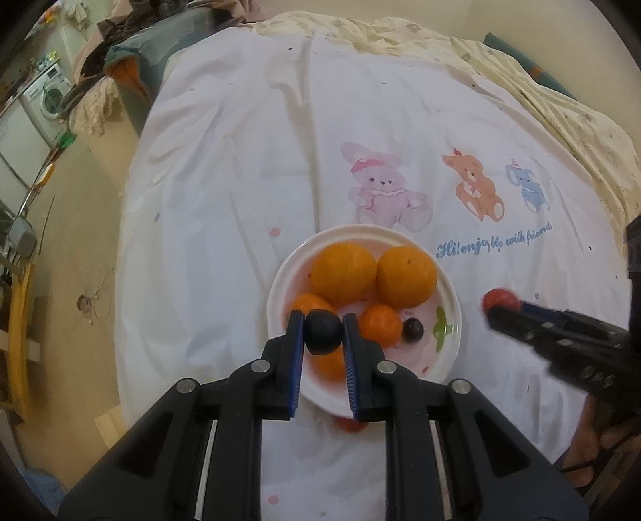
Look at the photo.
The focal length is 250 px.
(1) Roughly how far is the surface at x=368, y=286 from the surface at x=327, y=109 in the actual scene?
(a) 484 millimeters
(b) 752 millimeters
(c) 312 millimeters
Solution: (c)
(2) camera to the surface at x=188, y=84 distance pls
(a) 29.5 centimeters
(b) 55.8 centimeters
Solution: (a)
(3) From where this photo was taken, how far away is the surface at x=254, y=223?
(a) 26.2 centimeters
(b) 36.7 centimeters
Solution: (a)
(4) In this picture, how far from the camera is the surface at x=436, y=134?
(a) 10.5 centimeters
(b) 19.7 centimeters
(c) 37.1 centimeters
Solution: (c)
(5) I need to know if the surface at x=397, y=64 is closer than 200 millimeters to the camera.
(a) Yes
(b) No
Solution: (b)
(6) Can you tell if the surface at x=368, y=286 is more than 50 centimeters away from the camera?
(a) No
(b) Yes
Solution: (a)
